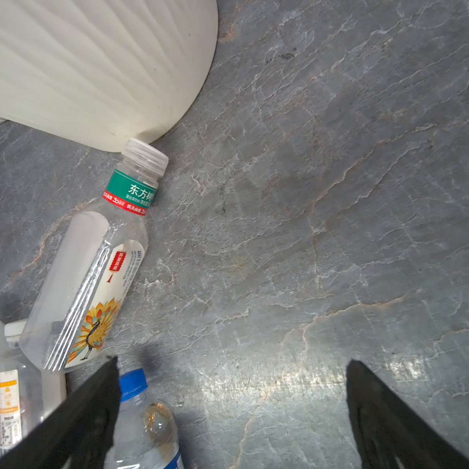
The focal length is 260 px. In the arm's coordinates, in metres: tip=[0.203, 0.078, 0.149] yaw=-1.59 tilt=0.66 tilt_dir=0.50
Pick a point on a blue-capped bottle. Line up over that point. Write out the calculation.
Blue-capped bottle: pixel (146, 435)
Spot straight below the gripper: (287, 304)
Gap right in the picture ~ -0.115 m
Gap up in the picture ~ -0.102 m
Picture right, in the arm's axes = (cos(yaw), sin(yaw)) = (cos(-1.59), sin(-1.59)) = (-0.019, -1.000)
Picture up, in the arm's axes = (-sin(yaw), cos(yaw)) = (1.000, -0.019)
Move = gap right * picture right + gap up * picture up = -0.115 * (-0.019, -1.000) + (-0.102) * (1.000, -0.019) = (-0.100, 0.117) m
New position = tip + move = (0.203, 0.078) + (-0.100, 0.117) = (0.103, 0.195) m
Length of the move = sqrt((-0.100)**2 + 0.117**2) = 0.154 m
Lined up to begin with (within 0.02 m)? 0.154 >= 0.02, so no
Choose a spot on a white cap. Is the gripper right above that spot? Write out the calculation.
White cap: pixel (151, 158)
Spot straight below the gripper: (287, 304)
Gap right in the picture ~ -0.114 m
Gap up in the picture ~ 0.121 m
Picture right, in the arm's axes = (cos(yaw), sin(yaw)) = (cos(-1.59), sin(-1.59)) = (-0.019, -1.000)
Picture up, in the arm's axes = (-sin(yaw), cos(yaw)) = (1.000, -0.019)
Move = gap right * picture right + gap up * picture up = -0.114 * (-0.019, -1.000) + 0.121 * (1.000, -0.019) = (0.123, 0.112) m
New position = tip + move = (0.203, 0.078) + (0.123, 0.112) = (0.326, 0.190) m
Length of the move = sqrt(0.123**2 + 0.112**2) = 0.166 m
Lined up (within 0.02 m)? 0.166 >= 0.02, so no
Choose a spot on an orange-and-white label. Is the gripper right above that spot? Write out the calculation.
Orange-and-white label: pixel (8, 386)
Spot straight below the gripper: (287, 304)
Gap right in the picture ~ -0.262 m
Gap up in the picture ~ -0.080 m
Picture right, in the arm's axes = (cos(yaw), sin(yaw)) = (cos(-1.59), sin(-1.59)) = (-0.019, -1.000)
Picture up, in the arm's axes = (-sin(yaw), cos(yaw)) = (1.000, -0.019)
Move = gap right * picture right + gap up * picture up = -0.262 * (-0.019, -1.000) + (-0.080) * (1.000, -0.019) = (-0.075, 0.264) m
New position = tip + move = (0.203, 0.078) + (-0.075, 0.264) = (0.128, 0.342) m
Length of the move = sqrt((-0.075)**2 + 0.264**2) = 0.274 m
Lined up (within 0.02 m)? 0.274 >= 0.02, so no
